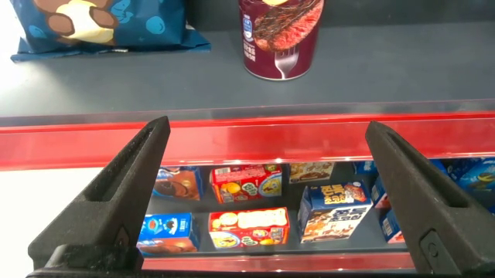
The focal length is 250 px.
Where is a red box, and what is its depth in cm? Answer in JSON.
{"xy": [257, 227], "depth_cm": 44.9}
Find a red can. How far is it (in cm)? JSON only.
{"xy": [281, 22], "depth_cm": 18.5}
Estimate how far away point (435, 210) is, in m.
0.08
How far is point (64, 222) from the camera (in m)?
0.07
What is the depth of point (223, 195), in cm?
54.3
